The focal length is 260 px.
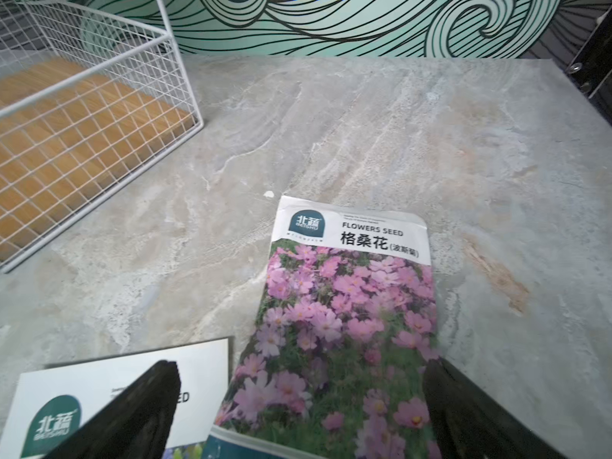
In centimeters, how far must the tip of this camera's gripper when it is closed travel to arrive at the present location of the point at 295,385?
4.7

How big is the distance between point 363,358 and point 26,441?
17.5cm

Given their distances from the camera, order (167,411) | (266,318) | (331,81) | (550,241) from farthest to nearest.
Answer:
1. (331,81)
2. (550,241)
3. (266,318)
4. (167,411)

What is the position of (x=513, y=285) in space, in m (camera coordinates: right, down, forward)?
(0.132, 0.034, 0.170)

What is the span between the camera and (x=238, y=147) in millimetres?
243

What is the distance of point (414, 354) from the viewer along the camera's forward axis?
0.143 meters

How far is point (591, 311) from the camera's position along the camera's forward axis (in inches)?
6.38

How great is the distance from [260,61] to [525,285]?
14.36 inches

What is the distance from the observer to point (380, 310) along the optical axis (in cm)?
15.4

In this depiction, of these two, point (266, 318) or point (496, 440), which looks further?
point (266, 318)

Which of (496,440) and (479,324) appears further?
(479,324)

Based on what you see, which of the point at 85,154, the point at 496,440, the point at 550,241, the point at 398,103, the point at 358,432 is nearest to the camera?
the point at 496,440

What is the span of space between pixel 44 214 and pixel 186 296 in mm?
131

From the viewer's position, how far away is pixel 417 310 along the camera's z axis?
0.511 feet

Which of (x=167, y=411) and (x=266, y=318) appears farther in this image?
(x=266, y=318)

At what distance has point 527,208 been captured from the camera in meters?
0.202

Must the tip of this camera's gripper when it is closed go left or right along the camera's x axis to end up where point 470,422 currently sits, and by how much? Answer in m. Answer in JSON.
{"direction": "right", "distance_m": 0.046}

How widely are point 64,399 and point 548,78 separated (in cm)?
50.7

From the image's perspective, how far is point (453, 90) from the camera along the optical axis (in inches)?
11.45

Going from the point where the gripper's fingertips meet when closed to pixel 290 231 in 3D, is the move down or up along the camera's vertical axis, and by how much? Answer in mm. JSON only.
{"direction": "up", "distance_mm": 48}

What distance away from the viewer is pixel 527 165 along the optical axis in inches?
8.97

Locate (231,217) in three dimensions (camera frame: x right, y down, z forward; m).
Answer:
(-0.058, -0.009, 0.198)

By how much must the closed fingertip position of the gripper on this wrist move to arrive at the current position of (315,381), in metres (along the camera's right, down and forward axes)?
(0.008, 0.025, 0.040)

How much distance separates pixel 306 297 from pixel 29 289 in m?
0.190

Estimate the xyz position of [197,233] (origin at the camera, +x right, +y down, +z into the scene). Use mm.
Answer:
(-81, 3, 190)

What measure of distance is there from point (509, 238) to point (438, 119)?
5.18 inches

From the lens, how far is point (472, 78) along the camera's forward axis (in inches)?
12.01
